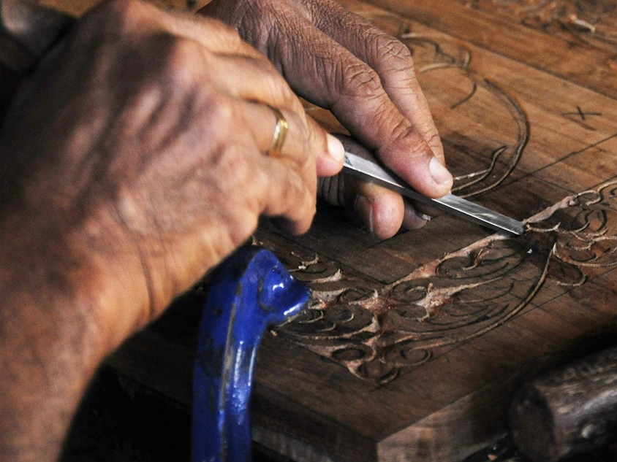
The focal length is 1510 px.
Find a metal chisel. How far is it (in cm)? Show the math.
Pixel: (438, 203)
Endpoints: (344, 162), (523, 233)
Size in pixels = √((523 − 344)² + (233 − 162)²) = 193 px
Actual size ≈ 8.9 cm
Distance from the camera = focal length × actual size / size in pixels = 1510 × 8.9 / 193 = 69.6 cm
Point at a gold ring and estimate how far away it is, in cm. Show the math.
Pixel: (278, 133)
Endpoints: (277, 156), (279, 111)
Size in pixels = √((279 − 277)² + (156 − 111)²) = 45 px
Actual size ≈ 1.8 cm
Distance from the camera = focal length × actual size / size in pixels = 1510 × 1.8 / 45 = 60.4 cm
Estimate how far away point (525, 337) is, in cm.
63.1
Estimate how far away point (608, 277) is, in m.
0.67
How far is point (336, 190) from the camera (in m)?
0.72
